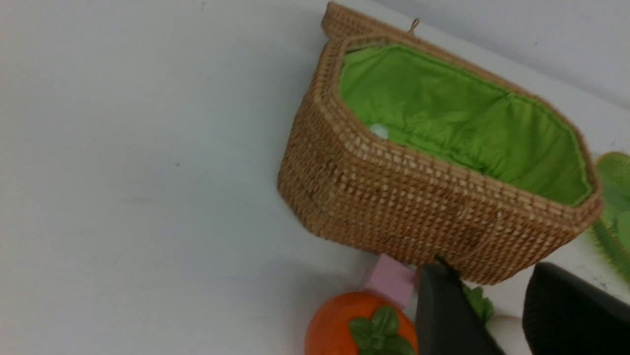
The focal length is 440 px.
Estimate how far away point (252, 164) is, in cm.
42.3
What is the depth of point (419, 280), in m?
0.365
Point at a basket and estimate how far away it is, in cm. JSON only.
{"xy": [386, 200], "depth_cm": 34.2}
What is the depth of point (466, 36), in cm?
73.4
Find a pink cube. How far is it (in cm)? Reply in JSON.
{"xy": [390, 277], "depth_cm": 36.2}
